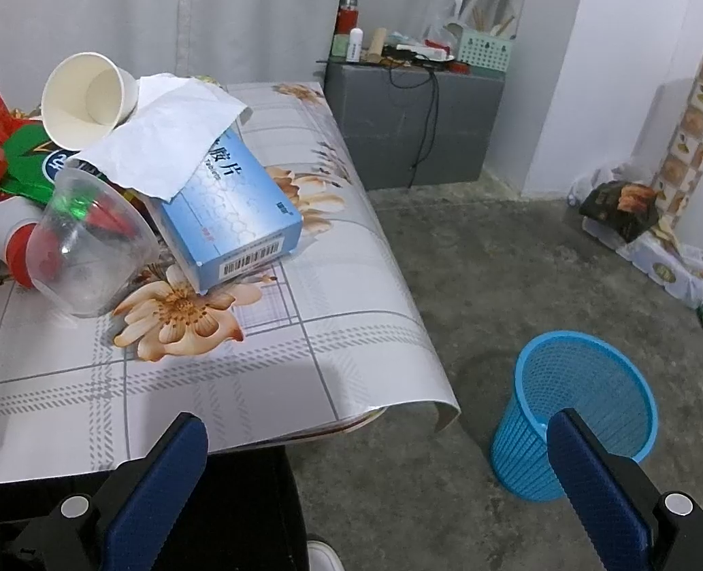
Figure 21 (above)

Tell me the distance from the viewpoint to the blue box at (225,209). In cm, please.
about 23.3 cm
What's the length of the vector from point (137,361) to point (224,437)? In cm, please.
about 7.0 cm
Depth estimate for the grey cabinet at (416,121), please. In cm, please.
about 121.2 cm
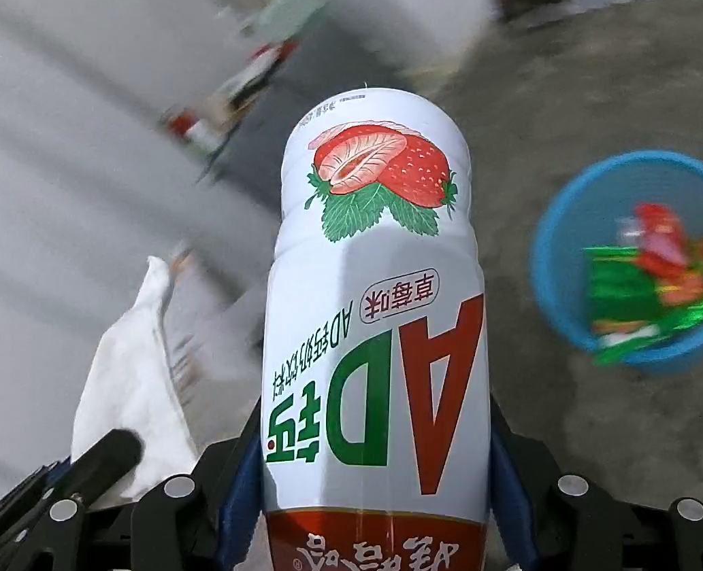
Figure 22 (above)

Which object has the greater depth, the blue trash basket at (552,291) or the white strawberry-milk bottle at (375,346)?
the blue trash basket
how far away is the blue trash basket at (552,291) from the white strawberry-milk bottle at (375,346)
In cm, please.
about 40.1 cm
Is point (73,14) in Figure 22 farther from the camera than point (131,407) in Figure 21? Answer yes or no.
yes
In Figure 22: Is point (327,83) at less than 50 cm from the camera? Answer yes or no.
no
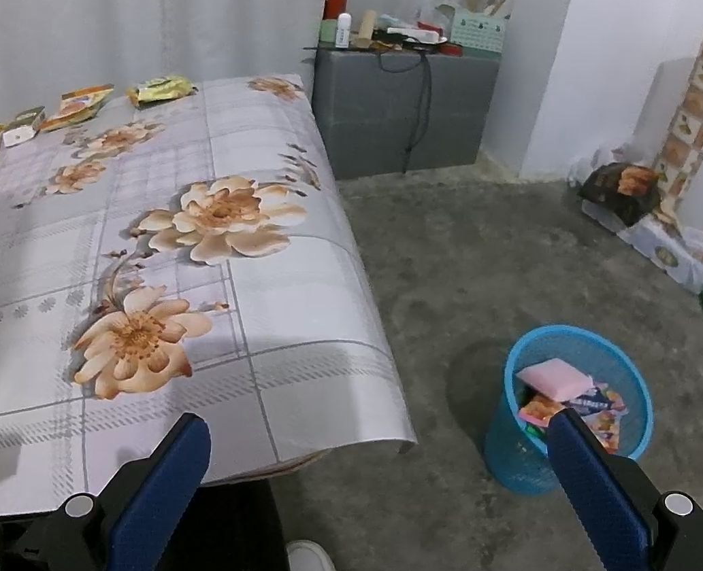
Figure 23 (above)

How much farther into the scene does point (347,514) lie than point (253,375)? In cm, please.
about 38.9 cm
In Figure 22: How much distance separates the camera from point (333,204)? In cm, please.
about 10.1 cm
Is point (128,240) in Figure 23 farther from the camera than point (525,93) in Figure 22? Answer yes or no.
no
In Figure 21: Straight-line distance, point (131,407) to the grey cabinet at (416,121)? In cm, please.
about 121.3 cm
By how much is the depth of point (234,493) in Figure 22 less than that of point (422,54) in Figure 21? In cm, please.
109.3 cm
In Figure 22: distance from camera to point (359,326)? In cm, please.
about 8.6 cm
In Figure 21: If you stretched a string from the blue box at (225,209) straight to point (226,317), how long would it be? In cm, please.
about 6.2 cm
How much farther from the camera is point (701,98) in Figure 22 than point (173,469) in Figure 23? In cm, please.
42.8 cm
